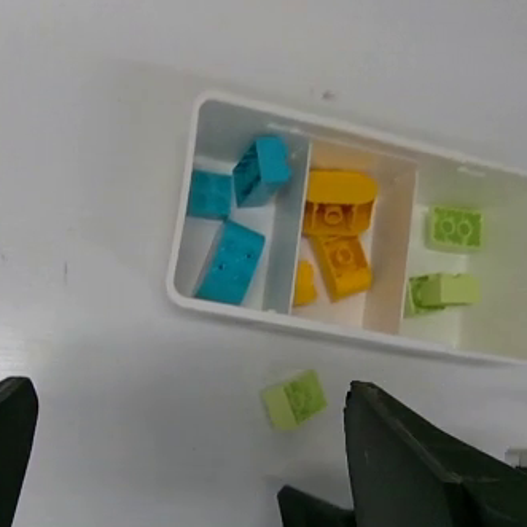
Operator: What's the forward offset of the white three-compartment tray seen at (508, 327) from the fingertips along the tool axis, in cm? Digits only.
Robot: 22.5
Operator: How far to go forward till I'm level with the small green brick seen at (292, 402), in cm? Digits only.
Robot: 16.9
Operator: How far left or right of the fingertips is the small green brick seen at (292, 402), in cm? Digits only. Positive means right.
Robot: 6.9
